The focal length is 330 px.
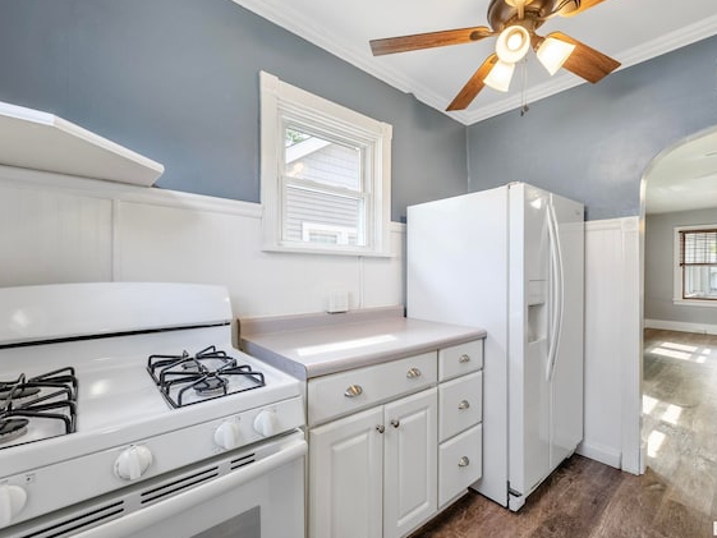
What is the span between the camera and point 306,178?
1.90 m

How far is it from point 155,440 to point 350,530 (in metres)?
0.87

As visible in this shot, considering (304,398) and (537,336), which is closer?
(304,398)

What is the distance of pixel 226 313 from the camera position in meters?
1.40

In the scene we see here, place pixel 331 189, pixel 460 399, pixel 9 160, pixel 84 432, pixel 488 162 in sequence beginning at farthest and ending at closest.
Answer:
pixel 488 162 → pixel 331 189 → pixel 460 399 → pixel 9 160 → pixel 84 432

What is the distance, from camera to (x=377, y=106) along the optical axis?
216 cm

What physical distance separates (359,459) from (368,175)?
1641 mm

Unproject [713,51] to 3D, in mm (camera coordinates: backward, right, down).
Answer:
(-1697, 1904, -1164)

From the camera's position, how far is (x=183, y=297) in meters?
1.32

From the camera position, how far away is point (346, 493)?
1.18 meters

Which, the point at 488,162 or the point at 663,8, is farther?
the point at 488,162

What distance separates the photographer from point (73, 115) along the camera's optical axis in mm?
1226

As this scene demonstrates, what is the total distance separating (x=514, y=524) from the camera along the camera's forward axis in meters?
1.55

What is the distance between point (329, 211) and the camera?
2.03 m

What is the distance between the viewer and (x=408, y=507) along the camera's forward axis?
1.38 metres

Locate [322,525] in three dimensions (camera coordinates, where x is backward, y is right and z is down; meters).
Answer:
(-1.12, -0.12, 0.88)

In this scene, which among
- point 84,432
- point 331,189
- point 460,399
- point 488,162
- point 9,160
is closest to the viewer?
point 84,432

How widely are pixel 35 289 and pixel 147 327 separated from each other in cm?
34

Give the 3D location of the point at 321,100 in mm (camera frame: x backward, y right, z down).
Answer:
(-1862, -209, -964)

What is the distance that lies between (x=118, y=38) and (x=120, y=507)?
63.1 inches

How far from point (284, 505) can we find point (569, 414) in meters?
1.85

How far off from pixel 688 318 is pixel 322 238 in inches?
322

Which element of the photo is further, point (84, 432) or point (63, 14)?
point (63, 14)
